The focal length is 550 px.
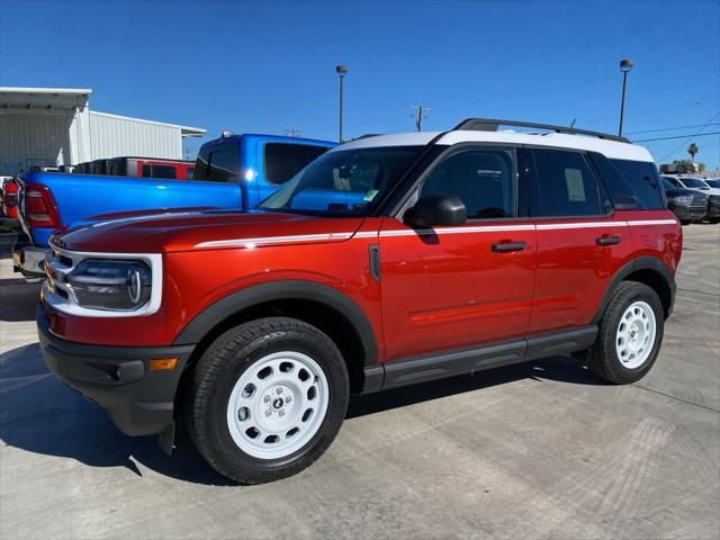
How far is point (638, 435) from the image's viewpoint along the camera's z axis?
349 centimetres

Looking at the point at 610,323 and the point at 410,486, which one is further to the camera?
the point at 610,323

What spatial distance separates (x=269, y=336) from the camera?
2688 millimetres

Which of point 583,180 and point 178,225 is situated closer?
point 178,225

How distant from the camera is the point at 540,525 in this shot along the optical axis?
2.54m

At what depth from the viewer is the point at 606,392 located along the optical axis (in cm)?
426

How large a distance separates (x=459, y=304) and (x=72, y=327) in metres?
2.09

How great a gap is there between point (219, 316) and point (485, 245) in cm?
167

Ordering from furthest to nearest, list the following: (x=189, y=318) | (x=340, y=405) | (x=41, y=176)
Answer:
(x=41, y=176), (x=340, y=405), (x=189, y=318)

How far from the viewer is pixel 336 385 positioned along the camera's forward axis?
2.95 metres

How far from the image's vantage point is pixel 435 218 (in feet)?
9.72

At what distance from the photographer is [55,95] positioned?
18844 millimetres

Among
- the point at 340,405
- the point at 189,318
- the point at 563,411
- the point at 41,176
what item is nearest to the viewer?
the point at 189,318

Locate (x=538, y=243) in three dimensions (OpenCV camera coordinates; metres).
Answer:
(1.18, -0.18, 3.62)

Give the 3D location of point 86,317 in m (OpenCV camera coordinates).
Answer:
(-1.25, 0.22, 2.50)

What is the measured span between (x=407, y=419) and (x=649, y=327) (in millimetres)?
2333

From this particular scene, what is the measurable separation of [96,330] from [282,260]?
35.6 inches

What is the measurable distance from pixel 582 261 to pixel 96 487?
10.9 feet

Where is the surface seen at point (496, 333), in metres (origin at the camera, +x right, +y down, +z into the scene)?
(0.89, 0.42, 3.58)

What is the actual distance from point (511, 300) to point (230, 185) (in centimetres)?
384

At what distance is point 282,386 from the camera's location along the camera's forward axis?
9.33 feet

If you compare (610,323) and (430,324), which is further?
(610,323)

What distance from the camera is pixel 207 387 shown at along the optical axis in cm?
256
